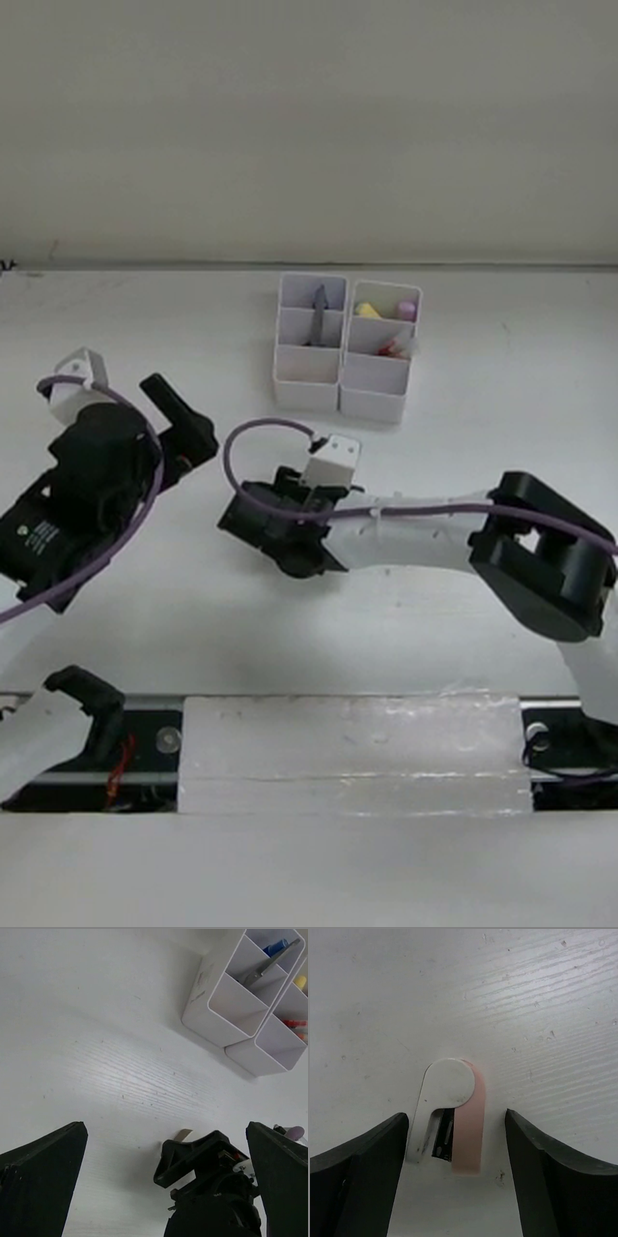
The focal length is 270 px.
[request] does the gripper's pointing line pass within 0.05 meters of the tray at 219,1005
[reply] no
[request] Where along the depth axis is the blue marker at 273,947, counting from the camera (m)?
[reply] roughly 0.376 meters
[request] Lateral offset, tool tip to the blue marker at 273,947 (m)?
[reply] right 0.143 meters
